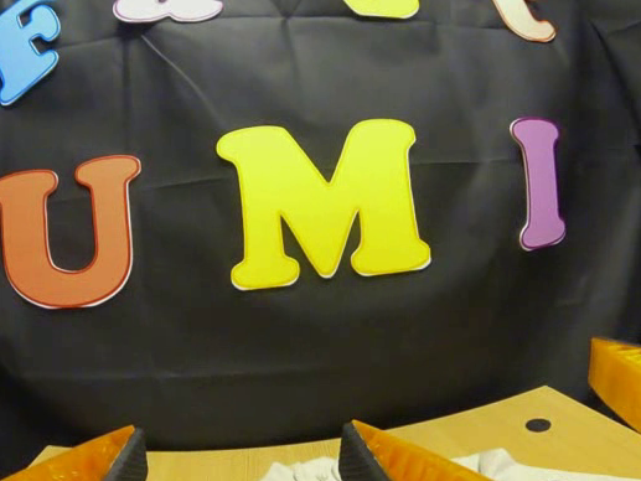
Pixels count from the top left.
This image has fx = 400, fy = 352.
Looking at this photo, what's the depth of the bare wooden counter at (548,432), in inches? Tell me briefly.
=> About 22.3 inches.
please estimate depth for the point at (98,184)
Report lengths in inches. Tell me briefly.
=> Approximately 23.3 inches.
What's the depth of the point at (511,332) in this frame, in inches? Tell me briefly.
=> Estimated at 25.7 inches.
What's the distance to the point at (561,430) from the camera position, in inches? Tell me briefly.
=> It's roughly 22.1 inches from the lens.
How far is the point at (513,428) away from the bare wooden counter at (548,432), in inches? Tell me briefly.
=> approx 2.9 inches
